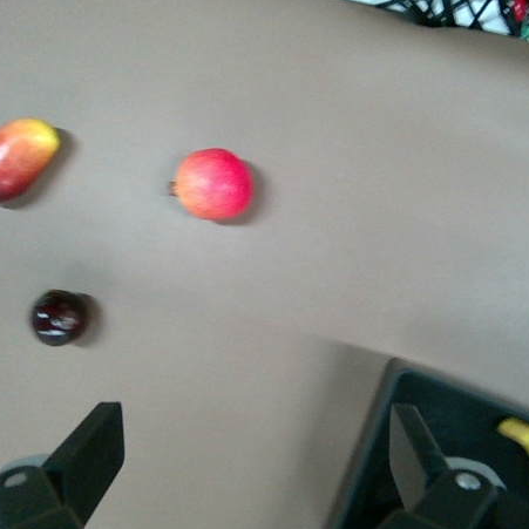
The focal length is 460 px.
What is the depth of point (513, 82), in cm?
48.2
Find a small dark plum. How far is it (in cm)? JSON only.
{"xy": [60, 317], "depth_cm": 48.8}
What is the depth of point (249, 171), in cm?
51.4
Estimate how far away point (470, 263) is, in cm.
48.5
